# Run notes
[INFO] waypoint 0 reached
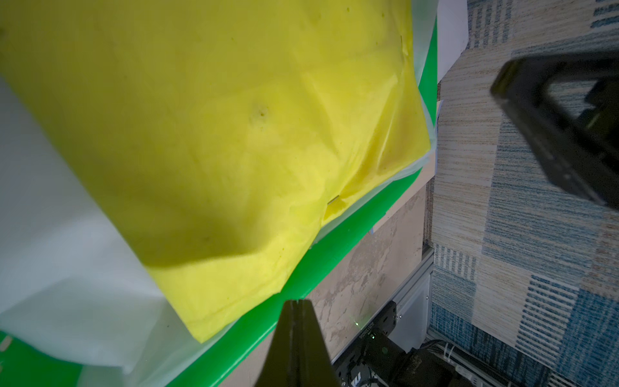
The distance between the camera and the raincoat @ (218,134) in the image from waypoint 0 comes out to 3.3 inches.
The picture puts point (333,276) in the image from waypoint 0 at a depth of 13.1 inches.
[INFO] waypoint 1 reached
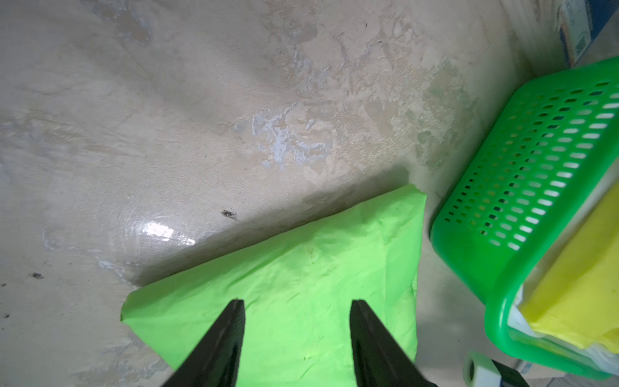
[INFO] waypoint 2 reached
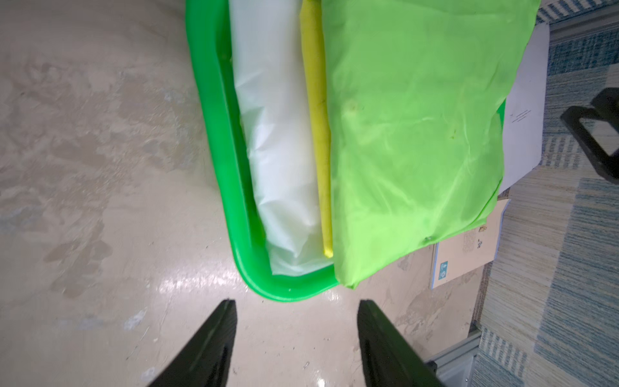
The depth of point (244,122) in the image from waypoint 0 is 3.4 inches.
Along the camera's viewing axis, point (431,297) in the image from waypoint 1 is 11.3 inches out.
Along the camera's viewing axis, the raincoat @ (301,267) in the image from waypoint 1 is 6.7 inches out.
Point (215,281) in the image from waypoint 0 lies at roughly 4.0 inches from the camera.
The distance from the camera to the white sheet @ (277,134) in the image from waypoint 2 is 7.2 inches.
